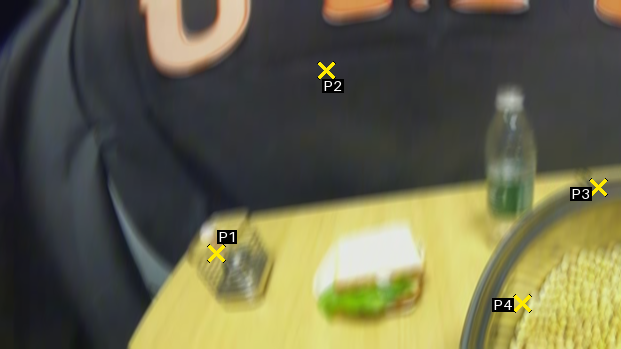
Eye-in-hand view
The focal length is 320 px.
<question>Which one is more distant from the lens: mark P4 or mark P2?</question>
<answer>mark P2</answer>
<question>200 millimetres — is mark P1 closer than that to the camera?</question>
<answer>no</answer>
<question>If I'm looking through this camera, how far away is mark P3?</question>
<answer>125 millimetres</answer>
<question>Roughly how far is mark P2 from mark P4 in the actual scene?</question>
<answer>503 millimetres</answer>
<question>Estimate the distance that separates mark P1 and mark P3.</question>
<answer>396 millimetres</answer>
